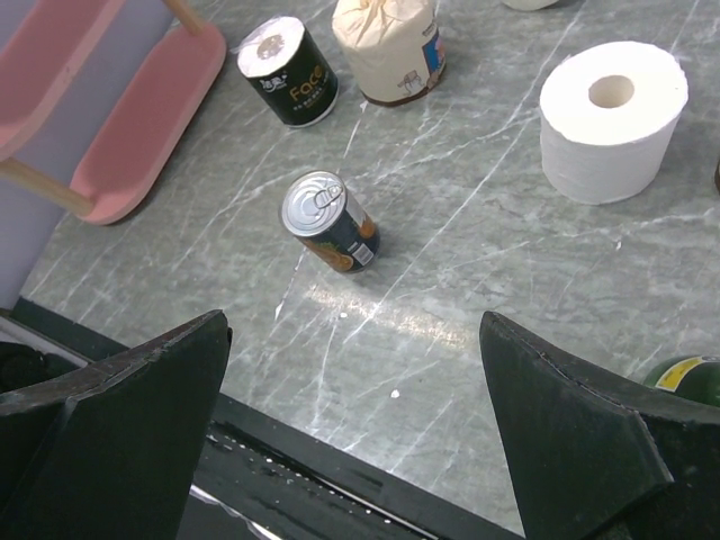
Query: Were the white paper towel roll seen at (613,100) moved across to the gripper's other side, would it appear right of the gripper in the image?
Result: no
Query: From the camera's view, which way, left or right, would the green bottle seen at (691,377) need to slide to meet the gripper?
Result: left
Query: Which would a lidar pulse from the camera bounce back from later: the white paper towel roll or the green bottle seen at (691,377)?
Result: the white paper towel roll
